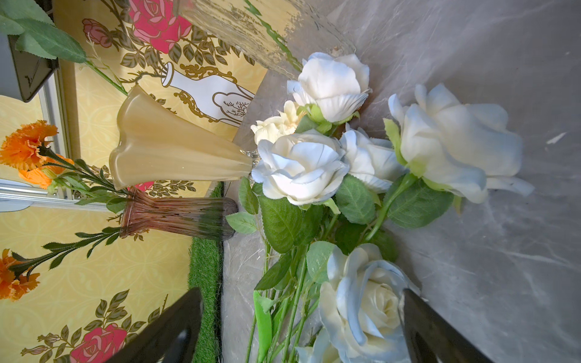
Which statement about distance from the camera is false: the purple ribbed vase at (180, 217) is nearer or the pale-blue rose at (365, 301) is nearer?
the purple ribbed vase is nearer
If the pale-blue rose at (365, 301) had been mistakenly moved to exactly where the purple ribbed vase at (180, 217) is, which way would it need to go back in the image, left or right?
right
Taking horizontal pixel position as a number rising toward the right, does the pale-blue rose at (365, 301) score higher than the purple ribbed vase at (180, 217)?
yes
If a background remover erased everything farther away than the nearer of the purple ribbed vase at (180, 217) and the pale-blue rose at (365, 301), would the purple ribbed vase at (180, 217) survive?
no
